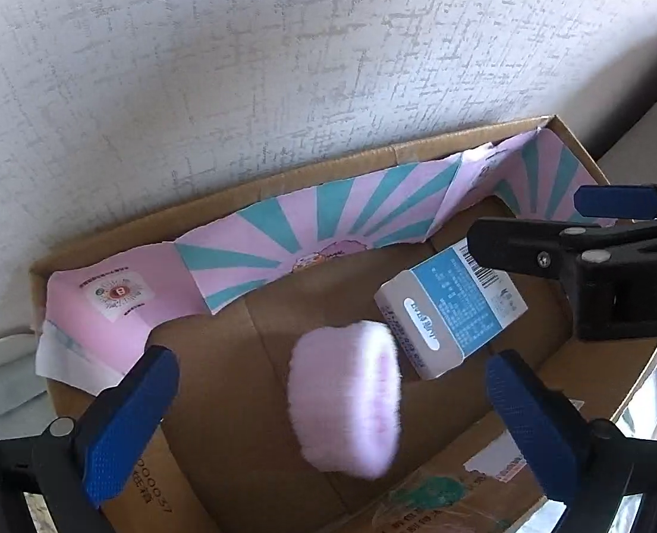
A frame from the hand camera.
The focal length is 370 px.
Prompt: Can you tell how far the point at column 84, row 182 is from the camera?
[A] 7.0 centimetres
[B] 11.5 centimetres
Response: B

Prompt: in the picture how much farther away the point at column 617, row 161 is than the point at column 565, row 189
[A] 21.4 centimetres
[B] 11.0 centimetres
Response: B

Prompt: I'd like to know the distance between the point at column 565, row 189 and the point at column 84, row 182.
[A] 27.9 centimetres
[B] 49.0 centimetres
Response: A

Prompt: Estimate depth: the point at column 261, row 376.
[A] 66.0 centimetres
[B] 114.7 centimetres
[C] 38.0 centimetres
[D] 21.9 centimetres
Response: D

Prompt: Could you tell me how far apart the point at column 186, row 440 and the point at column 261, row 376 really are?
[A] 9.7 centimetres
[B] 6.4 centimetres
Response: B

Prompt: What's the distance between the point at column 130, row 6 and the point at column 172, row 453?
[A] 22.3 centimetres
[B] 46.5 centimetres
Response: A

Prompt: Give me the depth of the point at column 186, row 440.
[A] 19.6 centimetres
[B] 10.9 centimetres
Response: A

